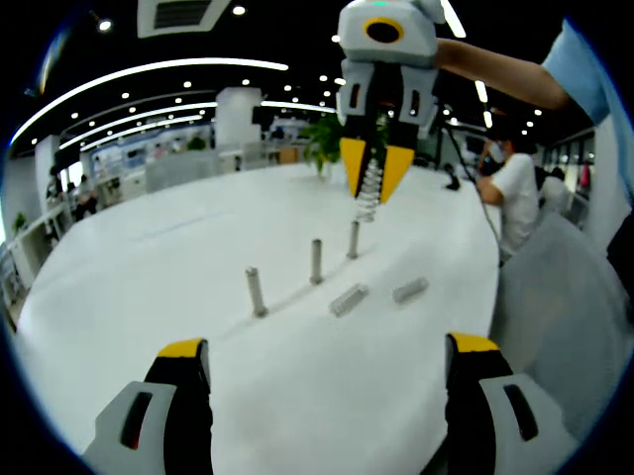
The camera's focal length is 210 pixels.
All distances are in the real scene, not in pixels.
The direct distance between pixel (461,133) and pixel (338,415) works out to 18.8 feet.
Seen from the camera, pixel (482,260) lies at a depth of 1.0 feet.
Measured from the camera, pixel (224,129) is 13.0 feet away.
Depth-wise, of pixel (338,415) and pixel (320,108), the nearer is pixel (338,415).
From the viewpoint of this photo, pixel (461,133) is 12.6 feet away.
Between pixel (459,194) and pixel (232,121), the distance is 16.1 feet.
